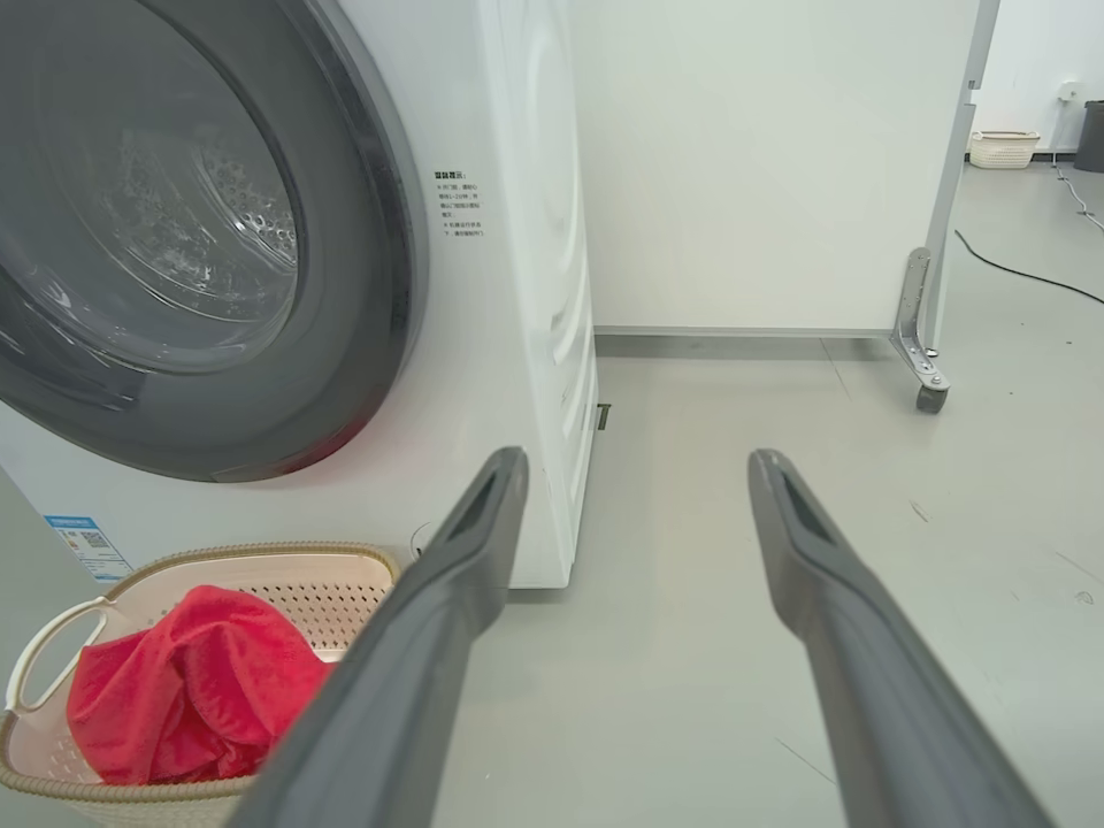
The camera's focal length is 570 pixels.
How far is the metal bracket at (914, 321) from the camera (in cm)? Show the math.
Real span ≈ 21.4 cm
Edge pixels: (906, 264), (923, 385)
Span in the image = √((923 - 906)² + (385 - 264)²) = 122 px
Depth = focal length × real span / span in the image = 570 × 21.4 / 122 = 100.0 cm
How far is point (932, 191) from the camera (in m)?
0.88
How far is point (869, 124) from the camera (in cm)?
83.8
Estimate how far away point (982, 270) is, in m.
1.45
